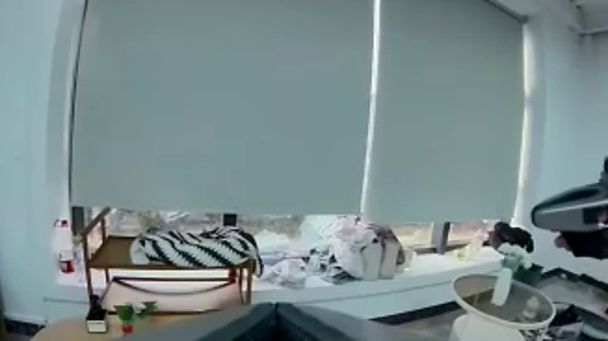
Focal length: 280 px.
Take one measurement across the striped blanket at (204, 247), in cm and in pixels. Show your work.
Physical size: about 52.1 cm
Edge pixels: (135, 242), (257, 251)
Size in the image = sqrt((257 - 135)^2 + (251 - 242)^2) = 122 px
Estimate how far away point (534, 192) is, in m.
2.06
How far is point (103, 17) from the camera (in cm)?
128.9
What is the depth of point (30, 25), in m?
1.02
